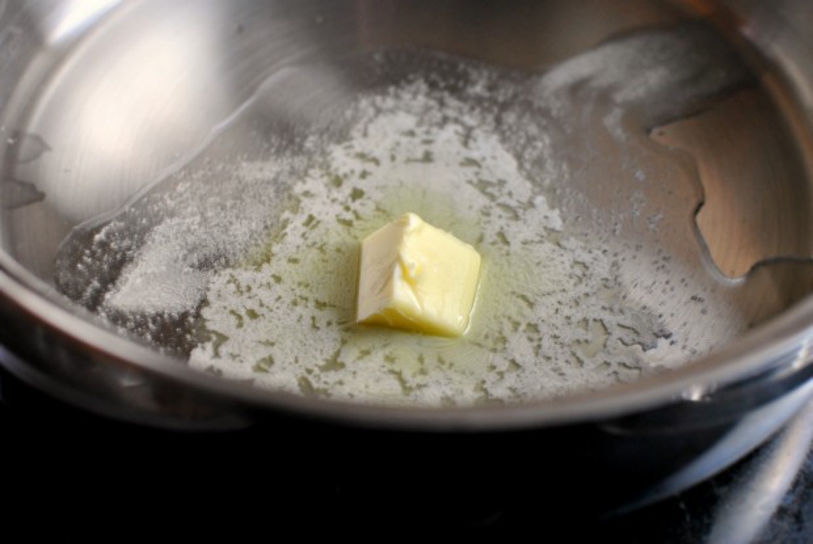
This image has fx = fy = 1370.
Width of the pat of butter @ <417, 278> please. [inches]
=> around 1.2 inches
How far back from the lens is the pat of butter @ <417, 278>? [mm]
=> around 340 millimetres
